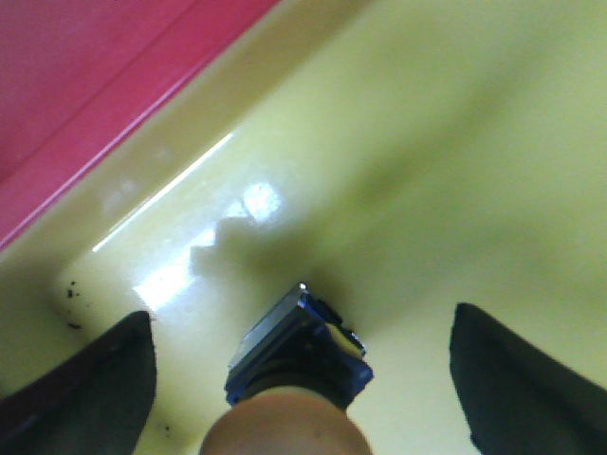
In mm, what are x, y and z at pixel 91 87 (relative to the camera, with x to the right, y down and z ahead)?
(-72, -45, 163)

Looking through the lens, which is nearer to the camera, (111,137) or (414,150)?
(111,137)

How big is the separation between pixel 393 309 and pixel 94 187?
0.109 meters

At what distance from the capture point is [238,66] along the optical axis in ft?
0.455

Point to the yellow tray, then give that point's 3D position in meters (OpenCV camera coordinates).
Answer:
(427, 171), at (0.044, -0.016, 0.163)

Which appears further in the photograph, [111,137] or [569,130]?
[569,130]

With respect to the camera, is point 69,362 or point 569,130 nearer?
point 69,362

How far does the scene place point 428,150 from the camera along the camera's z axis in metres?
0.162

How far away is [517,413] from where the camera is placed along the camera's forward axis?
0.086 metres

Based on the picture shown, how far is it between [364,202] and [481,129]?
0.047 meters

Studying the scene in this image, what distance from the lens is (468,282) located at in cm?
16.9

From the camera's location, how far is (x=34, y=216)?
0.139 meters

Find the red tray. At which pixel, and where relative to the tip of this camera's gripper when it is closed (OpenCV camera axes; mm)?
(86, 85), offset (-77, -77, 47)

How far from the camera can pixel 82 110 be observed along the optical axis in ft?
0.471

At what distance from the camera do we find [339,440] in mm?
94

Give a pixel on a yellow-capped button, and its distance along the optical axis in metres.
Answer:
[299, 364], 0.134 metres

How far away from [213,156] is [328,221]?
4.6 centimetres

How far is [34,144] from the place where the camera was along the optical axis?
0.545ft

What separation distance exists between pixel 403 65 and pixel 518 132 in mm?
45

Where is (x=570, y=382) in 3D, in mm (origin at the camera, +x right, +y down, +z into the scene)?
(45, 28, 79)
